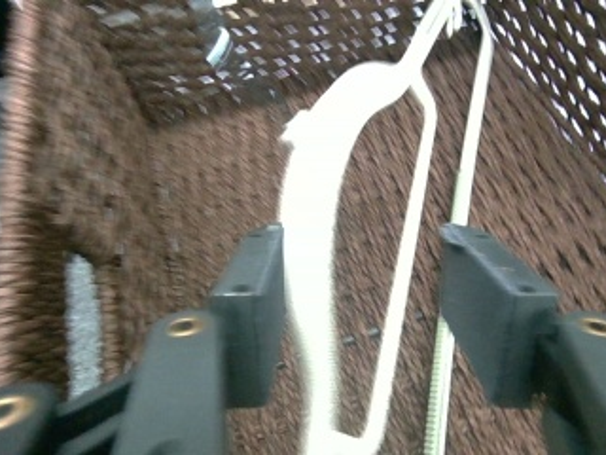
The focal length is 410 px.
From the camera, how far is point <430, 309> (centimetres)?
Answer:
23.4 cm.
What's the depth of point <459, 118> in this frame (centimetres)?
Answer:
28.4 cm.
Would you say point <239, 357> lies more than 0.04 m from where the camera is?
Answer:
Yes.
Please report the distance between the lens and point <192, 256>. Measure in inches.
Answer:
10.3 in.
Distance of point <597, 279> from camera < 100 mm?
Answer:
No.
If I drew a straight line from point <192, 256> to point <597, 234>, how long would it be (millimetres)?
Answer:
247 mm.
